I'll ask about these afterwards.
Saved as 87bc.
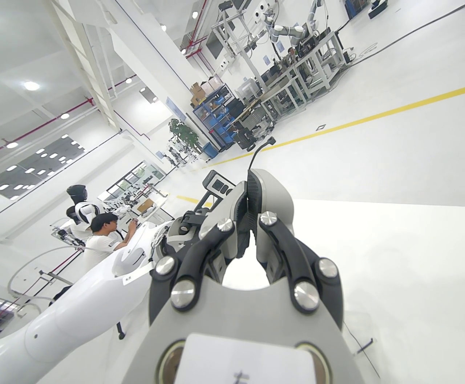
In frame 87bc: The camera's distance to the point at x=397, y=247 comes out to thirty centimetres.
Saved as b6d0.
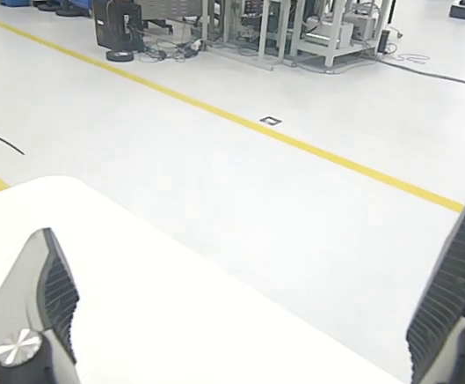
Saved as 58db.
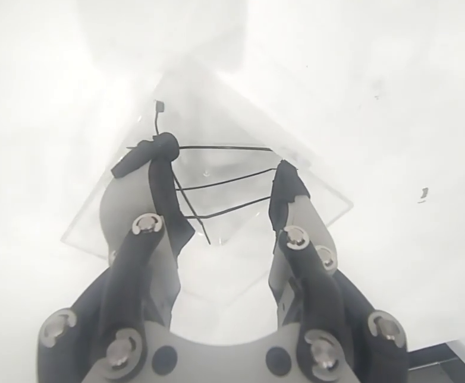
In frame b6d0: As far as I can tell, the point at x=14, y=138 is two hundred twenty-nine centimetres from the camera.
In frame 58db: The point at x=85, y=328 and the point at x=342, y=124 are fourteen centimetres apart.
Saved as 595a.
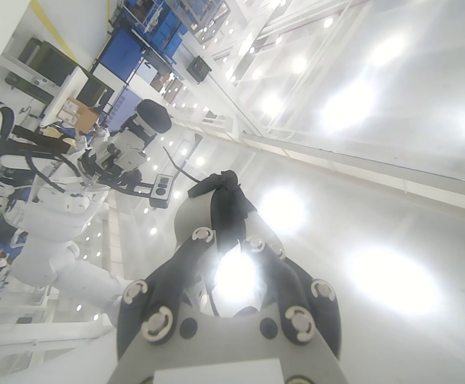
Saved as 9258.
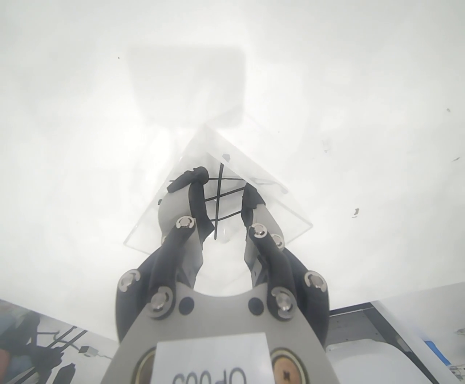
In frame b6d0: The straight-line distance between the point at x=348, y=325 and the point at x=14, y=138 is two hundred five centimetres.
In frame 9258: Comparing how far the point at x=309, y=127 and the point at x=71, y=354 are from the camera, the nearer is the point at x=309, y=127.
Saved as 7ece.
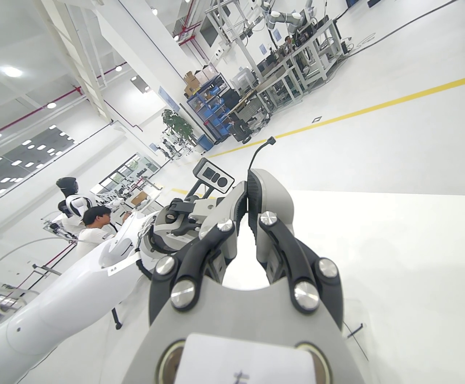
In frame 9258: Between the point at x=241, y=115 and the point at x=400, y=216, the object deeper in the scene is the point at x=400, y=216.
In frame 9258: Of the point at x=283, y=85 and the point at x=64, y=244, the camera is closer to the point at x=283, y=85.
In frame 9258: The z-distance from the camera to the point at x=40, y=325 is one hundred ninety-one centimetres.
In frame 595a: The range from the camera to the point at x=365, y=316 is three hundred one centimetres.
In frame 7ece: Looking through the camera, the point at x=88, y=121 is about five hundred ninety-seven centimetres away.
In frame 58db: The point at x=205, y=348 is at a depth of seven centimetres.
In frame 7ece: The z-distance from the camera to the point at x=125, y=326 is one hundred seventy-three centimetres.
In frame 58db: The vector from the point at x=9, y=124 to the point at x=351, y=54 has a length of seventeen centimetres.
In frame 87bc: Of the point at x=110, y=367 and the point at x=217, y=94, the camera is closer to the point at x=110, y=367.
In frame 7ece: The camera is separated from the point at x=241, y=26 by three hundred seventy-seven centimetres.
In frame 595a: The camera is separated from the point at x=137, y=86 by five hundred thirty-seven centimetres.
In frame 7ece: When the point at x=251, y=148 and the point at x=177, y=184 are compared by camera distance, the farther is the point at x=177, y=184.
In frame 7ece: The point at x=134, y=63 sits four hundred forty-five centimetres from the camera.
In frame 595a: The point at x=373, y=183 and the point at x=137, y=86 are six hundred thirty-nine centimetres apart.
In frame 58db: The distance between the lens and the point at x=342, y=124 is fourteen centimetres.
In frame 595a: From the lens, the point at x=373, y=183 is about three hundred fifty-nine centimetres away.
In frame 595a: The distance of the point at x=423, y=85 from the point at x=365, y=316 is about four hundred two centimetres.
